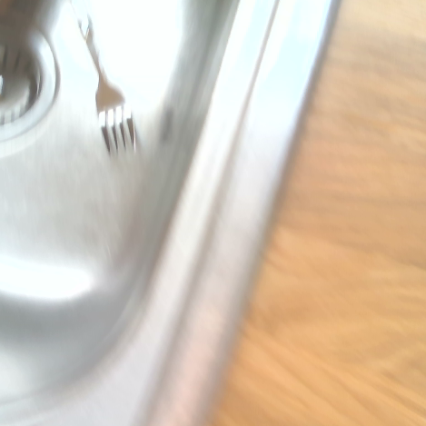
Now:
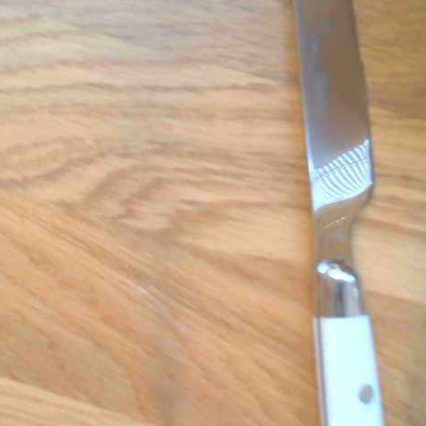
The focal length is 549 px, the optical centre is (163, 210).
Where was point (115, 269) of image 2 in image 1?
[424, 418]
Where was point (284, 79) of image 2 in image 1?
out of view
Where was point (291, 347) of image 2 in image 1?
out of view
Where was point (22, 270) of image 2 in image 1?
[363, 417]
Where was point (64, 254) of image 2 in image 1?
[391, 408]
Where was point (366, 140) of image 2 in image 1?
out of view
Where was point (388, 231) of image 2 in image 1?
out of view
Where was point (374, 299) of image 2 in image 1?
out of view
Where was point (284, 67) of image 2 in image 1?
out of view
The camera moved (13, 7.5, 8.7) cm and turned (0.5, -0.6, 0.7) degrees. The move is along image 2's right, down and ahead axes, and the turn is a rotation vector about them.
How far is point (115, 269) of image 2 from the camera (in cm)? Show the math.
Same point in image 1: (424, 418)
Lens distortion: small
Corrected for the turn = (424, 418) rotated by (-0.5, 0.6, -0.7) degrees = (435, 421)
Shift in x = 435 - 115 = 320 px
Pixels from centre = 435 - 163 = 272 px
Depth = (focal length · move right - pixels from centre · move ahead) / shift = (549 · 13 - 272 · 8.7) / 320 = (7137 - 2366.4) / 320 = 4770.6 / 320 = 14.9 cm
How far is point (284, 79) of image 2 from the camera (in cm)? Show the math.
Same point in image 1: out of view, so can't triangulate
Depth by eye ≈ 15.2 cm
